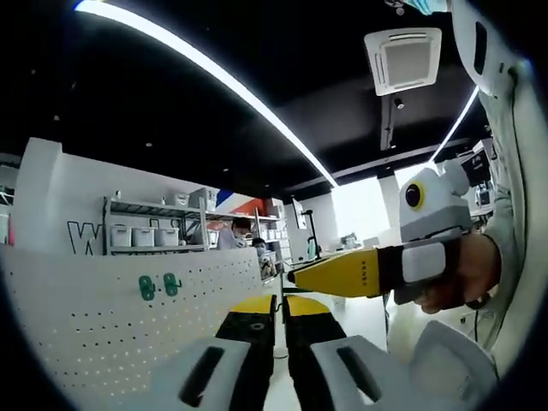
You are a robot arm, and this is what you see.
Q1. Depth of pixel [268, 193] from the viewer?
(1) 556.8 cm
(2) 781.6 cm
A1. (1)

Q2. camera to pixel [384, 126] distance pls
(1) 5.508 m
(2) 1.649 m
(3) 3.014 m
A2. (3)

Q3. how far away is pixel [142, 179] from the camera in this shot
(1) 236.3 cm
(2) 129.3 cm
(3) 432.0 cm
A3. (1)

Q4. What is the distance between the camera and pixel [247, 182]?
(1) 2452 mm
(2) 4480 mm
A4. (2)

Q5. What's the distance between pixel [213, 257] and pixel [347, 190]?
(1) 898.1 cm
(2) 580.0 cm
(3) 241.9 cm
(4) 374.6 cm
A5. (2)

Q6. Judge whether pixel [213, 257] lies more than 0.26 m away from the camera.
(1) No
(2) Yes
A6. (2)

